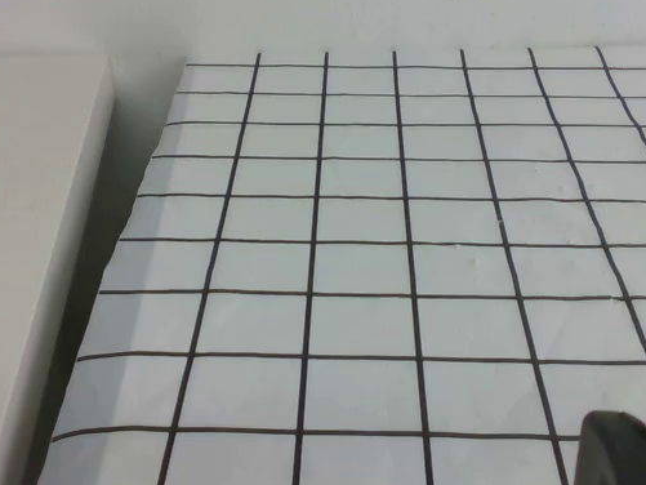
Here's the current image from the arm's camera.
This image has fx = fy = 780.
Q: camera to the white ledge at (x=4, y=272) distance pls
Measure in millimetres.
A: 384
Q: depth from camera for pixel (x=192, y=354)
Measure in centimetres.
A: 33.6
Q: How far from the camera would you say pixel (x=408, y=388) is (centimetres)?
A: 31.8
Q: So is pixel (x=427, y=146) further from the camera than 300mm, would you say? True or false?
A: True.
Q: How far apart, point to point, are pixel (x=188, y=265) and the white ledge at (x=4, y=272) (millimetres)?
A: 89
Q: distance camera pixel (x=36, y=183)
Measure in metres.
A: 0.445
